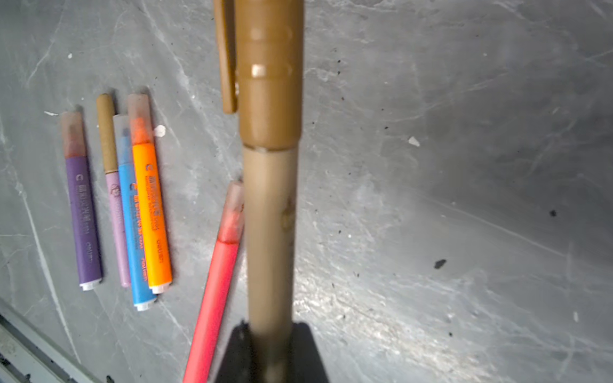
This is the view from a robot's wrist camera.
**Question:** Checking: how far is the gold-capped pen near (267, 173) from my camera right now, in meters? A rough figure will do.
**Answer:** It's 0.07 m away.

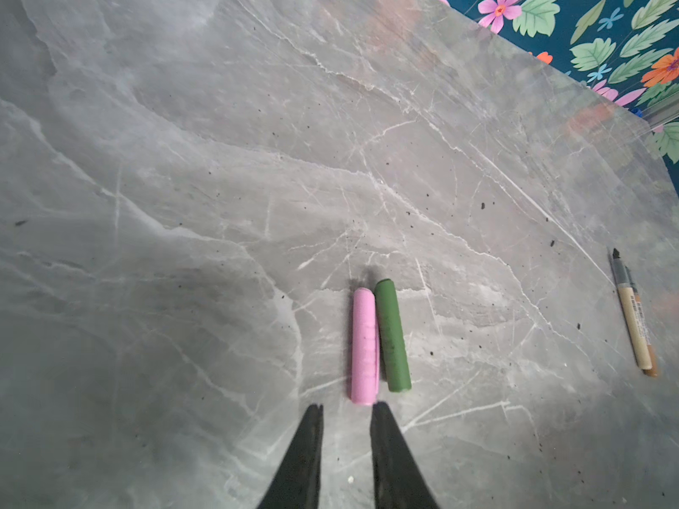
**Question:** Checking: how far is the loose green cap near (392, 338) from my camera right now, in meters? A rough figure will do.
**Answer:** It's 0.16 m away.

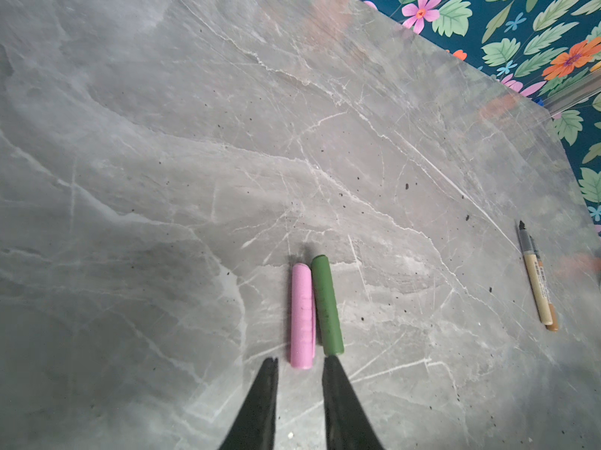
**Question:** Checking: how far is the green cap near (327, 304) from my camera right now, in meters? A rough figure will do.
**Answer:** It's 0.16 m away.

